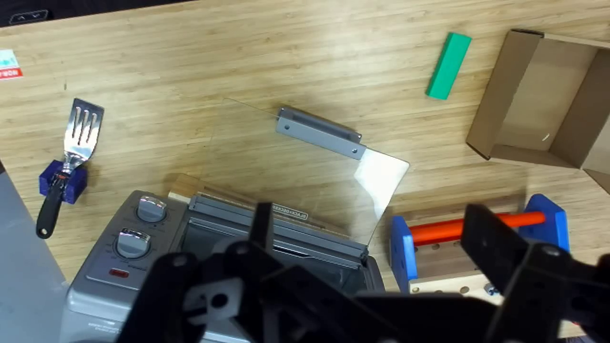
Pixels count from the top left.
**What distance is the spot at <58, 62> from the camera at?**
0.498 metres

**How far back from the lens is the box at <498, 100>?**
0.507 metres

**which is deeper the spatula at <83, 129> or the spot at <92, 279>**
the spatula at <83, 129>

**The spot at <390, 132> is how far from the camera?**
0.566 metres

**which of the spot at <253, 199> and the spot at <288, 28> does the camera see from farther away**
the spot at <253, 199>

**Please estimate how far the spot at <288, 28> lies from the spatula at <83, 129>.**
0.347 metres

